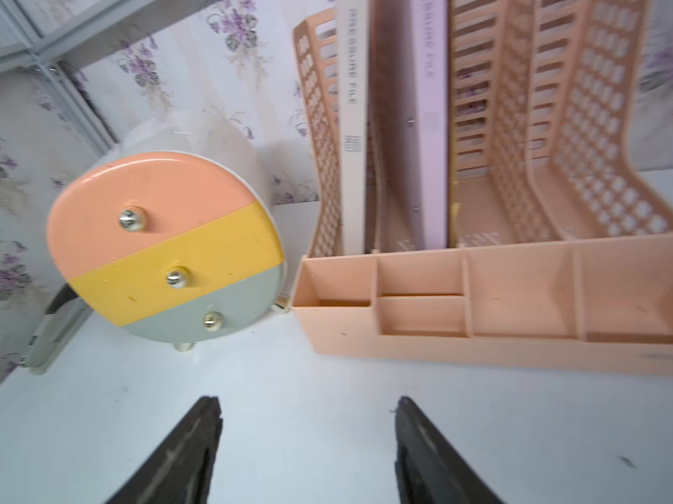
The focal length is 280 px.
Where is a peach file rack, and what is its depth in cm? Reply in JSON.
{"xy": [507, 313], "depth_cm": 27.0}
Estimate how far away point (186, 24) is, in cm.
50.5
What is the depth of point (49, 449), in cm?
37.2
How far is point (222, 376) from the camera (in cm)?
36.5
